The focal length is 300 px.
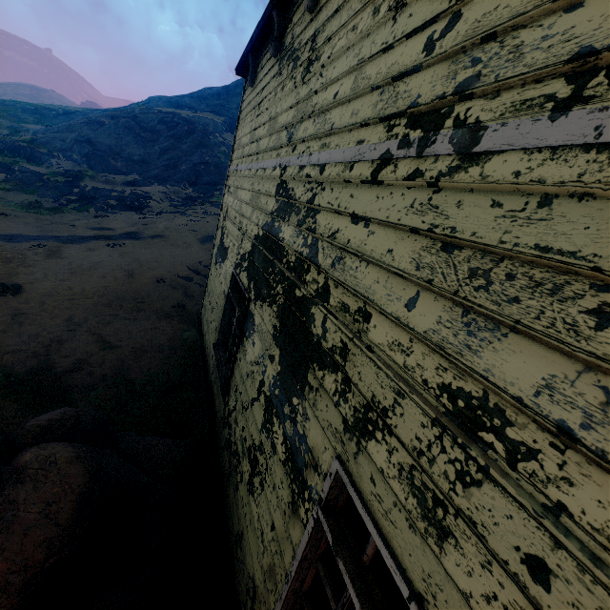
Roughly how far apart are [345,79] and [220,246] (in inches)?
206

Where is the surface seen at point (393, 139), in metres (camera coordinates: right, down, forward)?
(0.49, -0.91, 1.68)

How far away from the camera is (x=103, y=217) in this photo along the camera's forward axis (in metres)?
19.0

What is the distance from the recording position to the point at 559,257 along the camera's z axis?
885 mm

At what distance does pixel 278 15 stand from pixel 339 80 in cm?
299

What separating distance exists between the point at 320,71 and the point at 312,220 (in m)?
1.52

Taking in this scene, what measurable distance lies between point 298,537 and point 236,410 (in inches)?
77.1

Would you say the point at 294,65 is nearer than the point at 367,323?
No

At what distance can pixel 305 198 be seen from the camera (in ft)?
8.94

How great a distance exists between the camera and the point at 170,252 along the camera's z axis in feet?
47.1

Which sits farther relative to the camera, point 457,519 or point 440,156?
point 440,156

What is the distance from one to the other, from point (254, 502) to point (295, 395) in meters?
1.29

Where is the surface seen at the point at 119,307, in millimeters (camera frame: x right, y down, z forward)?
(-6102, 78, 10039)

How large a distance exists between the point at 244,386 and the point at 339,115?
296cm

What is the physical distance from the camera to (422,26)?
5.23 feet

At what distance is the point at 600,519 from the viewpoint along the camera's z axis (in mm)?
746

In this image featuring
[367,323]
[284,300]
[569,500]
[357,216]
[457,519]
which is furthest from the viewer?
[284,300]

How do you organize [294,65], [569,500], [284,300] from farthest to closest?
[294,65] → [284,300] → [569,500]

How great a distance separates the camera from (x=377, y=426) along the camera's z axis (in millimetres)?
1492

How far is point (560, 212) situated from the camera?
91 centimetres

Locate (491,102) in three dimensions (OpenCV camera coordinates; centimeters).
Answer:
(72, -78, 117)

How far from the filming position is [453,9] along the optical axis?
4.66 feet

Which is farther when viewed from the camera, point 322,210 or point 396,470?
point 322,210
